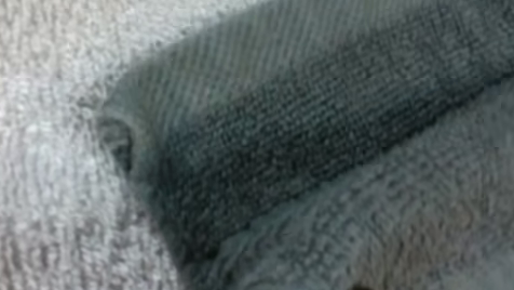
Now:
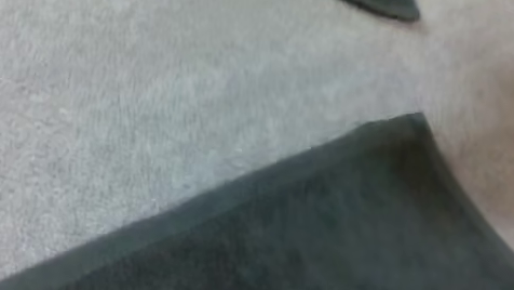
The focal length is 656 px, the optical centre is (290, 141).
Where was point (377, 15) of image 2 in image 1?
out of view
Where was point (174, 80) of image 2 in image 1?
out of view
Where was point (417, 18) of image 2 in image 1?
out of view
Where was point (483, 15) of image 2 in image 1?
out of view
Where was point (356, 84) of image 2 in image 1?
out of view
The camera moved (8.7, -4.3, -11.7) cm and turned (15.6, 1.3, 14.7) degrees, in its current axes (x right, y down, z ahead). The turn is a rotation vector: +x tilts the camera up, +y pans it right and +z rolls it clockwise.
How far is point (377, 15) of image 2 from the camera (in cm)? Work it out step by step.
In image 1: out of view, so can't triangulate
Estimated depth ≈ 43.6 cm
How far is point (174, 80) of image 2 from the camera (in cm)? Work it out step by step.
In image 1: out of view, so can't triangulate
Estimated depth ≈ 33.6 cm
